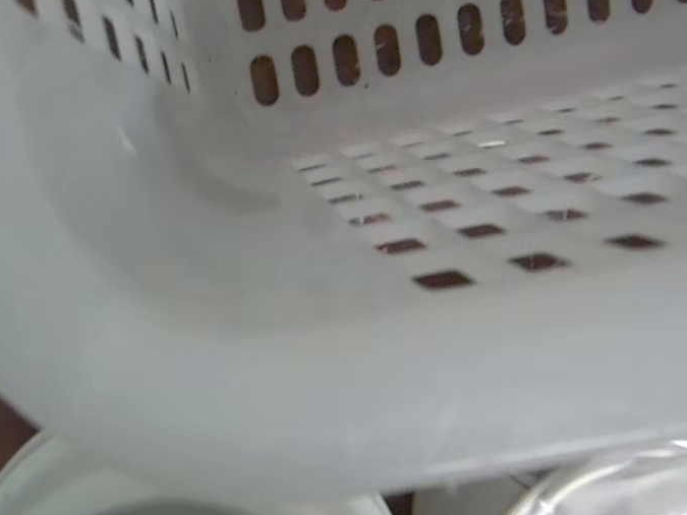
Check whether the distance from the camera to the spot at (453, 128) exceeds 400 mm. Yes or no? no
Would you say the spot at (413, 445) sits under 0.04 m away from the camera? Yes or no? no
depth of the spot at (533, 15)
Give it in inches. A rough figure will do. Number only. 7
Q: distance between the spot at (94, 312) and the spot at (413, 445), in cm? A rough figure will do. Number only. 3
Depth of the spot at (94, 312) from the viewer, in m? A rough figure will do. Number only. 0.06
